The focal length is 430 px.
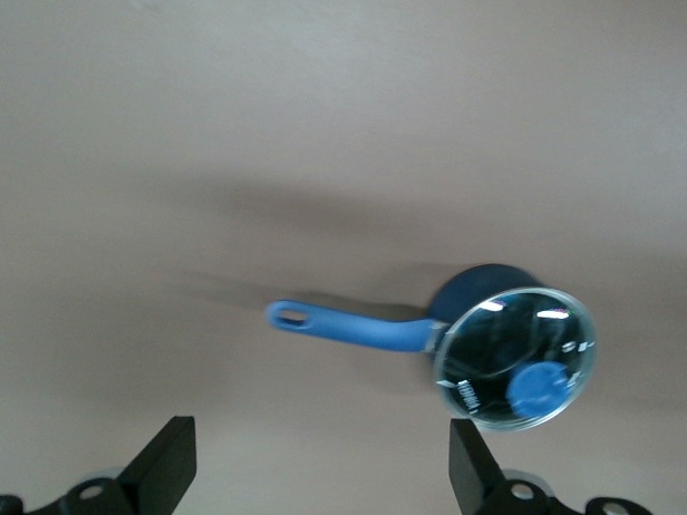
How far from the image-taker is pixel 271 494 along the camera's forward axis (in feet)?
1.879

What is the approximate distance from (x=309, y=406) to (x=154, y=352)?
19.3 cm

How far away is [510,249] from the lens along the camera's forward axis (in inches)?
19.30

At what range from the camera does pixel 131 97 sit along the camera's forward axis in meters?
0.406

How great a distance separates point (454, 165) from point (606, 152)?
171 mm

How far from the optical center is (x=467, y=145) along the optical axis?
1.473ft

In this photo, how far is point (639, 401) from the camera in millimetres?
580

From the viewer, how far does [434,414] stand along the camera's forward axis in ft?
1.822

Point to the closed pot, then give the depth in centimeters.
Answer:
[511,352], 43.2 centimeters

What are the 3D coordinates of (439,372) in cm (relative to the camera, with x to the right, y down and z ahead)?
(9.9, 11.8, 43.8)

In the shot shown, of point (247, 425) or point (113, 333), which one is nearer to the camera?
point (113, 333)

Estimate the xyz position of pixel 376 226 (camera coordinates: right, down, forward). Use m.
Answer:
(0.036, -0.033, 0.468)

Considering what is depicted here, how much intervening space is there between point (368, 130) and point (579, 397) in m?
0.451

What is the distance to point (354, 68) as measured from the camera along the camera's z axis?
1.363 feet

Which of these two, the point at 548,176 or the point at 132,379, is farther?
the point at 132,379

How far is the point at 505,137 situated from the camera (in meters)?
0.450

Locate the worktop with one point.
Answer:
[326,124]

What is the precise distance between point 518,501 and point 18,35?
1.637ft
